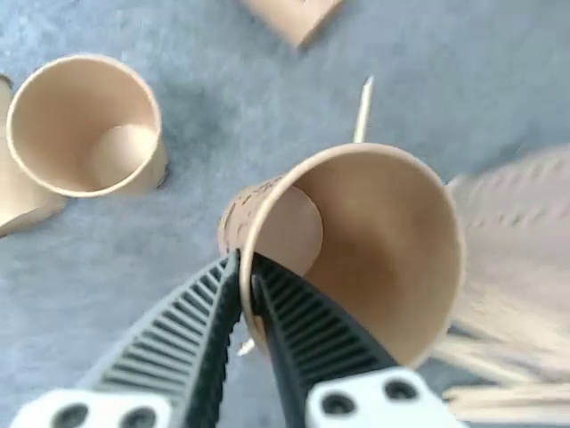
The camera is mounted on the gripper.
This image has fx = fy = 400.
Input: If you stretched a string from the spot at (x=100, y=377) straight to the spot at (x=542, y=147), how long would it be?
(A) 37 cm (B) 64 cm (C) 109 cm
Output: A
Input: How far is the spot at (x=46, y=385) from me, looking through this camera?
(A) 27 cm (B) 18 cm
Output: A
Input: Does the camera see the spot at (x=162, y=410) at a greater distance than the spot at (x=30, y=151)?
(A) Yes (B) No
Output: B
Input: How far off is the spot at (x=542, y=147) from whoever took this picture?
(A) 11 cm (B) 34 cm (C) 19 cm
Output: B
Input: Find the real distance, not the image one, between the spot at (x=46, y=385) and the spot at (x=30, y=151).
(A) 16 cm (B) 26 cm
Output: A
Input: What depth would a depth sensor at the camera report for the spot at (x=100, y=377)?
(A) 8 cm (B) 4 cm (C) 2 cm (D) 18 cm
Output: A
